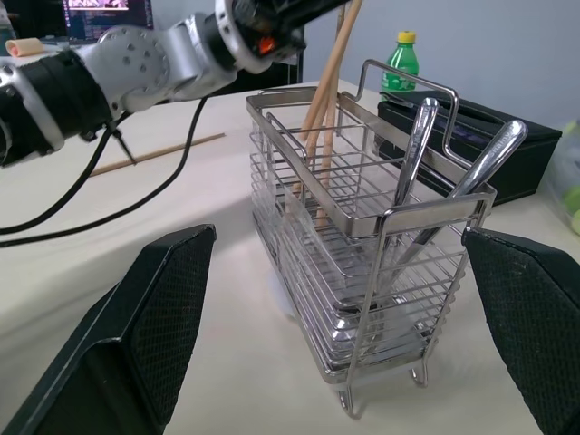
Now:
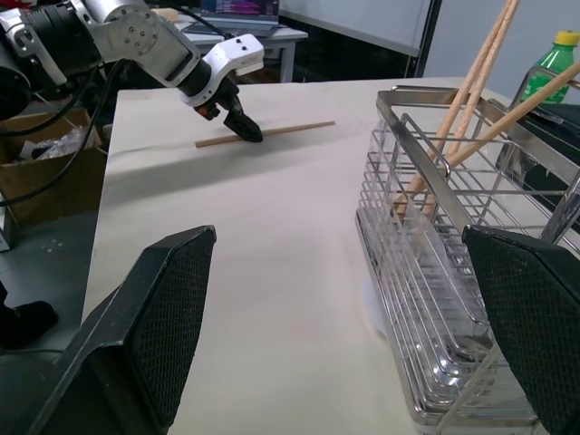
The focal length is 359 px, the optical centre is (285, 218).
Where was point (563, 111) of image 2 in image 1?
[413, 97]
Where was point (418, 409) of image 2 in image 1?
[327, 371]
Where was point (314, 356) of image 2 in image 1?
[231, 351]
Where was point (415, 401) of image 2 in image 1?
[324, 364]
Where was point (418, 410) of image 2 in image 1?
[328, 372]
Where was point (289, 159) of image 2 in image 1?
[185, 175]
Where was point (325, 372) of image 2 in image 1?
[243, 363]
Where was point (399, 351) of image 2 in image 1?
[304, 324]
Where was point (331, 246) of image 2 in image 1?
[235, 248]
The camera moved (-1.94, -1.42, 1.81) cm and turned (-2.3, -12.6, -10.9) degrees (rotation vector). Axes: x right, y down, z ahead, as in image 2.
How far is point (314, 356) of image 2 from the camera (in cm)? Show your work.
Same point in image 1: (231, 351)
Lens distortion: small
With the camera's turn undone = (231, 351) rotated by (2.3, 12.6, 10.9) degrees = (288, 328)
Disparity in y = 328 - 356 = -28 px
Pixels from centre = 328 - 218 = 110 px
Depth = (focal length × move down - pixels from centre × move ahead) / disparity = (359 × (-1.42) - 110 × 1.81) / (-28) = (-509.78 - 199.1) / (-28) = -708.88 / (-28) = 25.3 cm
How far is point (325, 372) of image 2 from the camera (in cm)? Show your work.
Same point in image 1: (243, 363)
Lens distortion: small
With the camera's turn undone = (243, 363) rotated by (2.3, 12.6, 10.9) degrees = (297, 342)
Disparity in y = 342 - 372 = -30 px
Pixels from centre = 342 - 218 = 124 px
Depth = (focal length × move down - pixels from centre × move ahead) / disparity = (359 × (-1.42) - 124 × 1.81) / (-30) = (-509.78 - 224.44) / (-30) = -734.22 / (-30) = 24.5 cm
